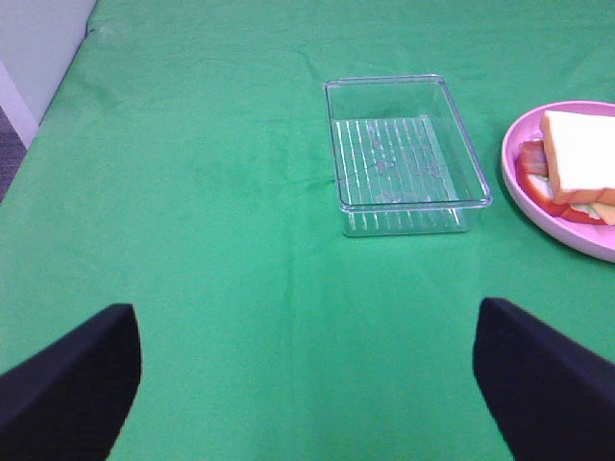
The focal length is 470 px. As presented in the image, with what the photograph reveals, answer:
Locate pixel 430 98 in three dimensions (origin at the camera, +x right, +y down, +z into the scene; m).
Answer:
(0.141, -0.127, 0.541)

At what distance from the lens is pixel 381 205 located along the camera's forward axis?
0.409m

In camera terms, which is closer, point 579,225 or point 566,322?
point 566,322

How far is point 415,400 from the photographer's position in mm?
349

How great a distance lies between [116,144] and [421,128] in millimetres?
344

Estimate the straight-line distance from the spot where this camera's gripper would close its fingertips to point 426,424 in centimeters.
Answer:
26.4

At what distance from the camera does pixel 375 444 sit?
0.331 metres

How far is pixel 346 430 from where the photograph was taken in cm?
33.6

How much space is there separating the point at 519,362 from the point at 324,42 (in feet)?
2.058

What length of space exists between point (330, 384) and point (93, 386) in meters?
0.284

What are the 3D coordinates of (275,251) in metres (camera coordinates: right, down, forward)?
(-0.028, 0.038, 0.436)

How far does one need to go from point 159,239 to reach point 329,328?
180 millimetres

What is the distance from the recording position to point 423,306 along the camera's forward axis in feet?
1.309

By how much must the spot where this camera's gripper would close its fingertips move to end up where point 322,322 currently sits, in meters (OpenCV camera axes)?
(0.014, 0.061, 0.269)

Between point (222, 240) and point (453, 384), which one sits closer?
point (453, 384)

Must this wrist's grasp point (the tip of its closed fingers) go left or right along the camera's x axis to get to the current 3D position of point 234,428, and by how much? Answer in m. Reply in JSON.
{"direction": "left", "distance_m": 0.050}

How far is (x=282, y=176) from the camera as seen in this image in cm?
49.8

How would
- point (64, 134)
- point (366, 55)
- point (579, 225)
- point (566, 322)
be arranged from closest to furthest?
point (566, 322), point (579, 225), point (64, 134), point (366, 55)

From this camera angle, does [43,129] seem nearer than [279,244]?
No

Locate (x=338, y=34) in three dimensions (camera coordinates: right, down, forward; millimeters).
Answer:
(47, -252, 683)

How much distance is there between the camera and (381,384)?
0.357 m

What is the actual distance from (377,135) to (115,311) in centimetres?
45.9

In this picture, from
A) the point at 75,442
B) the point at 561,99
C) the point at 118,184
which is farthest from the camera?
the point at 561,99

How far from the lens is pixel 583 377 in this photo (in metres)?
0.081

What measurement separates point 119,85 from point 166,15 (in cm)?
17.8

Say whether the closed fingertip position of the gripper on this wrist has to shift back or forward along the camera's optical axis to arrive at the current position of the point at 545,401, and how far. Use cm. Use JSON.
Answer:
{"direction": "back", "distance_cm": 2.9}

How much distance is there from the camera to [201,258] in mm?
430
